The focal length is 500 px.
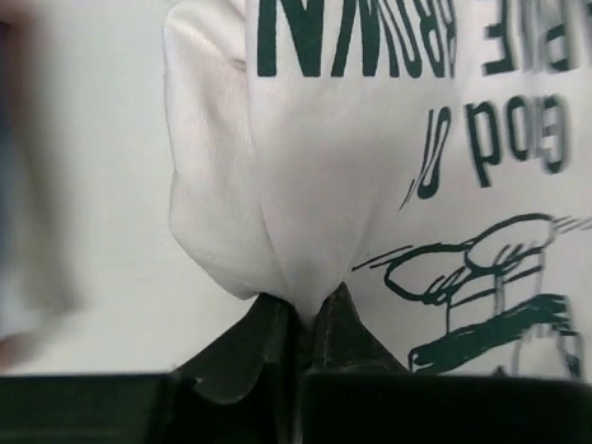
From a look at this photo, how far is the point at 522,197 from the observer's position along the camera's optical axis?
0.178 metres

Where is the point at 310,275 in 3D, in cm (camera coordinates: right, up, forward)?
(0.4, -1.4, 12.7)

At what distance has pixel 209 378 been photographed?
3.03 inches

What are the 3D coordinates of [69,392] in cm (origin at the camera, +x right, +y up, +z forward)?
(-1.6, -1.2, 3.5)

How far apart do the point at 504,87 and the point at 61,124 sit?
0.222 meters

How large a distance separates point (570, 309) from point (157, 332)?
20.6cm

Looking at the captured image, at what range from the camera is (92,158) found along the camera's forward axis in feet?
0.893

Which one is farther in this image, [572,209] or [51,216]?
[51,216]

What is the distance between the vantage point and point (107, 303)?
0.929ft

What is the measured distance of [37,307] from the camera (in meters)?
0.253

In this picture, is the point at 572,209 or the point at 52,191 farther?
the point at 52,191

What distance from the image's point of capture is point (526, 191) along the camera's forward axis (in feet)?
0.585

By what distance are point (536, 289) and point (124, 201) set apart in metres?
0.205

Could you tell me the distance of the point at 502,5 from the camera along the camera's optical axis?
0.586ft

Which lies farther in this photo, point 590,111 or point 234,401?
point 590,111

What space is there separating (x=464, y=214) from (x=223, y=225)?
90 mm

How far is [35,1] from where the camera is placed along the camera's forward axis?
0.267 meters

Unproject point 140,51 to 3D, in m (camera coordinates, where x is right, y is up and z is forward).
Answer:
(-0.077, 0.085, 0.256)

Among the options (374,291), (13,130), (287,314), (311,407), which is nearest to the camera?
(311,407)

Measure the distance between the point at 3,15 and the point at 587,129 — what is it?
0.931 ft

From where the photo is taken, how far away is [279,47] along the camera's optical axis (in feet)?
0.415

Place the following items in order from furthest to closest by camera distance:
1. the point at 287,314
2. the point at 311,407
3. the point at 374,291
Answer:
the point at 374,291 > the point at 287,314 > the point at 311,407

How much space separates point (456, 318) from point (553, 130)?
0.255ft
